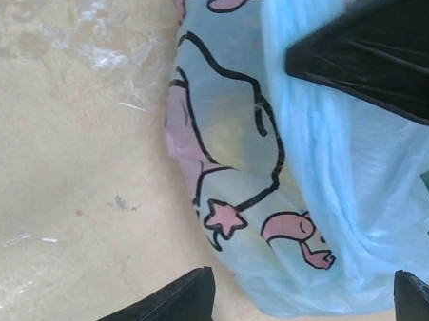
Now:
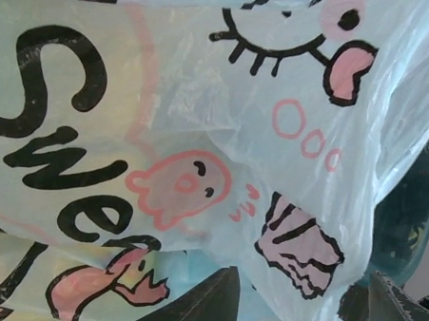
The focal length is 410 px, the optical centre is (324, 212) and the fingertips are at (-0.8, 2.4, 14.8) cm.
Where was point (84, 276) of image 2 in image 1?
[289, 221]
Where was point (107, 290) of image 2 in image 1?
[296, 240]
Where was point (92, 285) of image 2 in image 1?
[290, 230]
